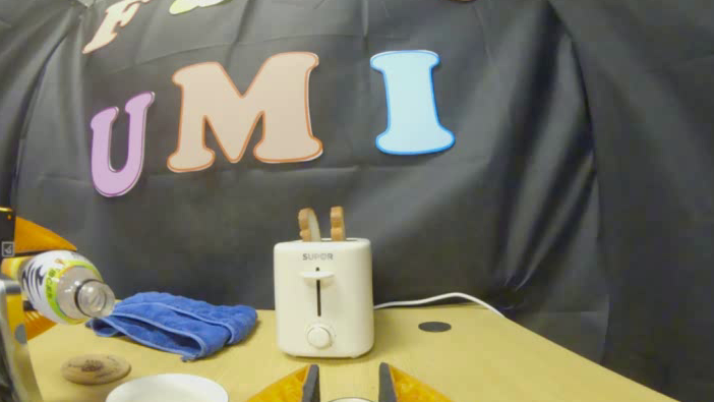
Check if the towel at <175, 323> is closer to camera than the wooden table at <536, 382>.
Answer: no
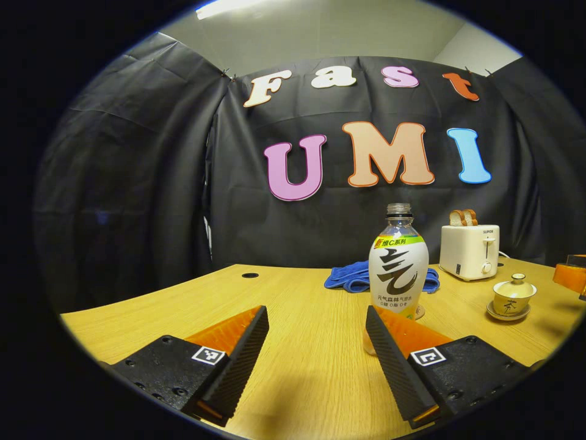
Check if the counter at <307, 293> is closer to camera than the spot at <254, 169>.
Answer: yes
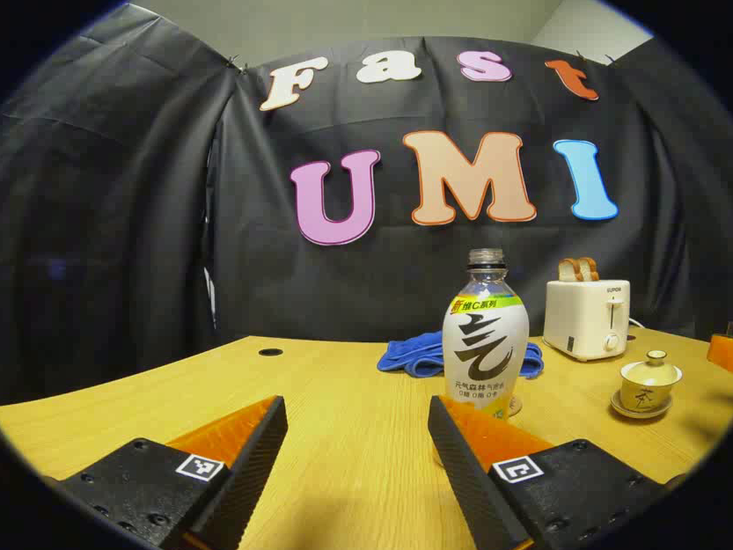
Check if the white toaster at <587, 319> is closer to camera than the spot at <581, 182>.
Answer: yes
